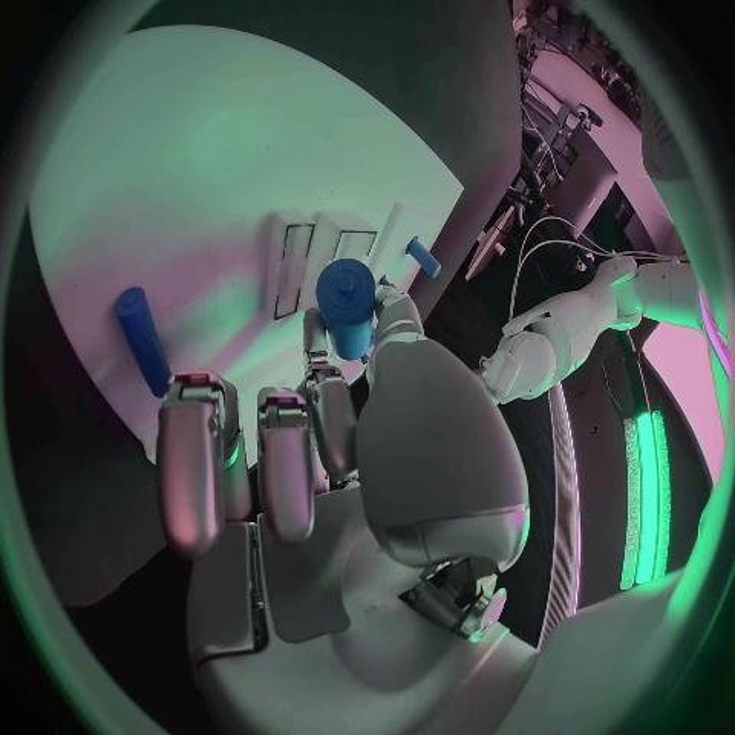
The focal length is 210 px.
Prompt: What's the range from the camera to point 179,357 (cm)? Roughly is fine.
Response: 9 centimeters.

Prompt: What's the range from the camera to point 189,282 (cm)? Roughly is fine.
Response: 8 centimeters.

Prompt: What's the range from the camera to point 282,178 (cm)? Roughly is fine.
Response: 8 centimeters.

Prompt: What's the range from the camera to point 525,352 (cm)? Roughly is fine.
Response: 26 centimeters.

